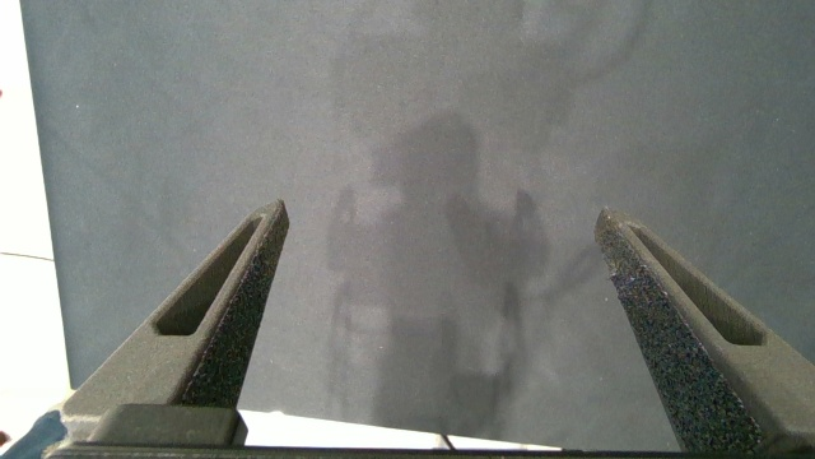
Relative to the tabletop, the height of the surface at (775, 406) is 7 inches.
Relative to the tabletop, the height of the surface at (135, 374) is 7 inches.
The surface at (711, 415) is 7 inches above the tabletop.
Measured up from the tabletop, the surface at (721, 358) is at 7 inches.
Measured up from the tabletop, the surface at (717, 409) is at 7 inches.
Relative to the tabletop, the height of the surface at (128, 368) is 7 inches.
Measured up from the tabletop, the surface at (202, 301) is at 7 inches.
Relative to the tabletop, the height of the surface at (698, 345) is 7 inches.
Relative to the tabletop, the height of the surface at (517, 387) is 0 inches.
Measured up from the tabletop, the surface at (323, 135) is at 0 inches.
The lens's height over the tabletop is 10 inches.
